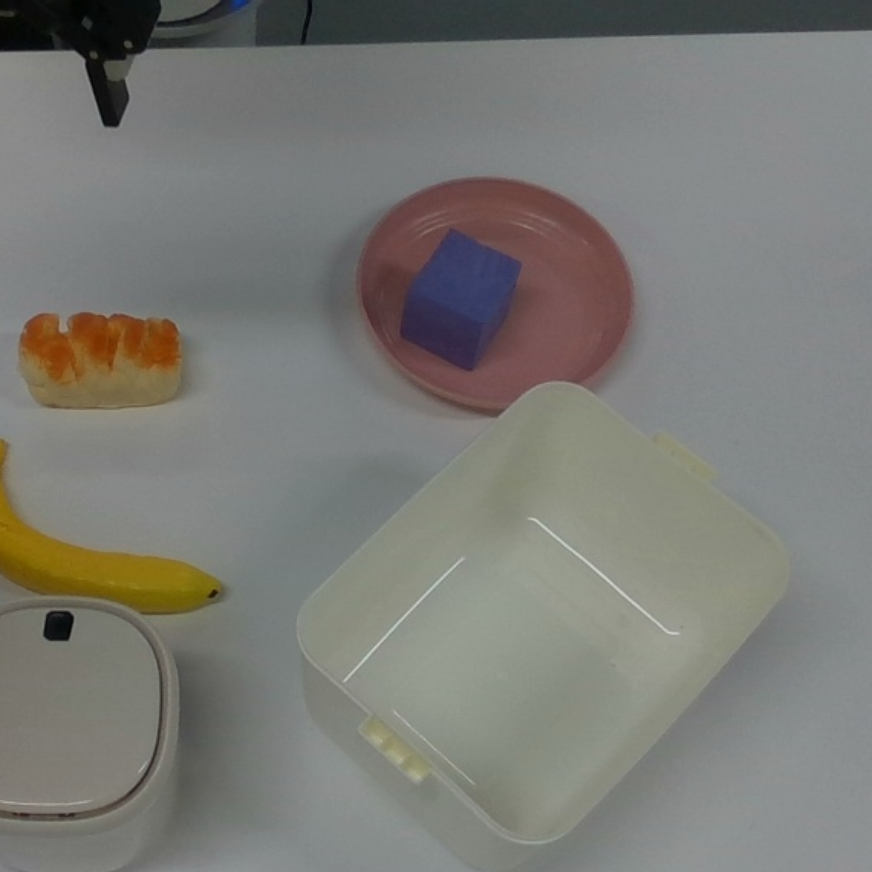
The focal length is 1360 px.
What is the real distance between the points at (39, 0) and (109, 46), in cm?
3.7
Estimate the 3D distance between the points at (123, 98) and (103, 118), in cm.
1.4
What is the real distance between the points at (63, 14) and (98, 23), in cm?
2.1
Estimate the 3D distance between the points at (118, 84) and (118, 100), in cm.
0.9
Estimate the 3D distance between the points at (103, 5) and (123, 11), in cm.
0.9
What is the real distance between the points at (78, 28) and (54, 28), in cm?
1.1
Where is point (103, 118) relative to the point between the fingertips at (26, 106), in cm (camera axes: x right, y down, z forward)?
4.0, 1.3, -2.2
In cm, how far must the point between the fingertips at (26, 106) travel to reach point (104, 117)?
4.7
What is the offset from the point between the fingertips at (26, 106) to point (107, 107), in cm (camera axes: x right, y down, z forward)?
4.2, 0.9, -2.6
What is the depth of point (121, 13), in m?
0.579
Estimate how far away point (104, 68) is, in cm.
61.5
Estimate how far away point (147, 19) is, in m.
0.599
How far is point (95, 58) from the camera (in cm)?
60.4
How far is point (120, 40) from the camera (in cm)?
59.2
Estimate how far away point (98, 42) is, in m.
0.601
